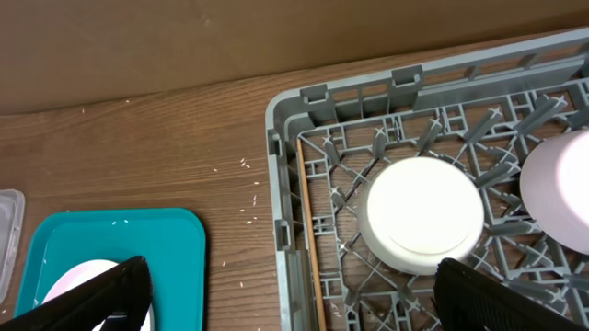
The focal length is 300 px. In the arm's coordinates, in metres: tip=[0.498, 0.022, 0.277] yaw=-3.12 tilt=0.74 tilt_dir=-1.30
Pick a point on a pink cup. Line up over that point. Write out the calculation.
Pink cup: at (560, 188)
Where the gripper would land: (345, 256)
Offset right in the picture ≈ 0.186 m
Offset up in the picture ≈ 0.056 m
Picture right, in the arm's axes = (cos(yaw), sin(yaw)) = (cos(-3.12), sin(-3.12)) = (-1.000, -0.022)
Picture up, in the arm's axes = (-sin(yaw), cos(yaw)) = (0.022, -1.000)
Move = offset right × picture right + offset up × picture up = 0.186 × (-1.000, -0.022) + 0.056 × (0.022, -1.000) = (-0.185, -0.060) m
Goal = tip + move = (0.498, 0.022) + (-0.185, -0.060) = (0.313, -0.038) m
Distance to move = √((-0.185)² + (-0.060)²) = 0.194 m
Lined up before the move (within 0.02 m)? 0.194 ≥ 0.02, so no
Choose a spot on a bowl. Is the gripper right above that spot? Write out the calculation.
Bowl: at (424, 213)
Where the gripper would land: (345, 256)
Offset right in the picture ≈ 0.077 m
Offset up in the picture ≈ 0.038 m
Picture right, in the arm's axes = (cos(yaw), sin(yaw)) = (cos(-3.12), sin(-3.12)) = (-1.000, -0.022)
Picture up, in the arm's axes = (-sin(yaw), cos(yaw)) = (0.022, -1.000)
Move = offset right × picture right + offset up × picture up = 0.077 × (-1.000, -0.022) + 0.038 × (0.022, -1.000) = (-0.076, -0.040) m
Goal = tip + move = (0.498, 0.022) + (-0.076, -0.040) = (0.422, -0.018) m
Distance to move = √((-0.076)² + (-0.040)²) = 0.086 m
Lined up (within 0.02 m)? 0.086 ≥ 0.02, so no
